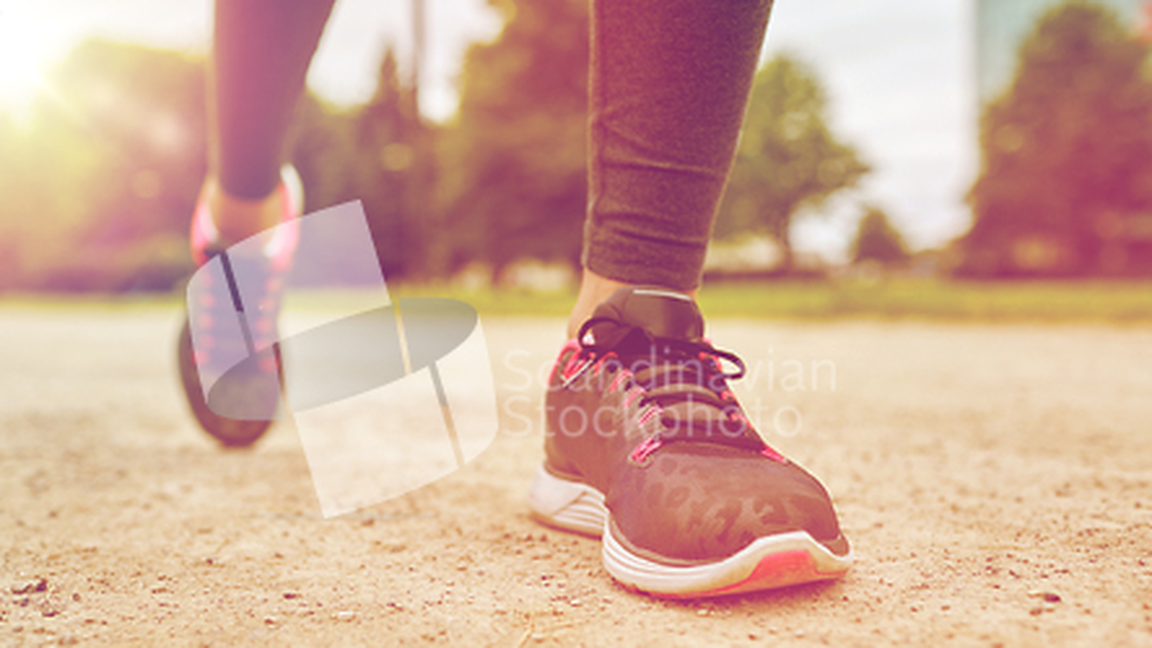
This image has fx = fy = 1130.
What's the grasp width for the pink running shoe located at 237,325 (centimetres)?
about 7.9 centimetres
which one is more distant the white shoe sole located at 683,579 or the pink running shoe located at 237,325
the pink running shoe
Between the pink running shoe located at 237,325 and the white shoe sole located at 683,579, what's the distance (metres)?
about 0.527 metres
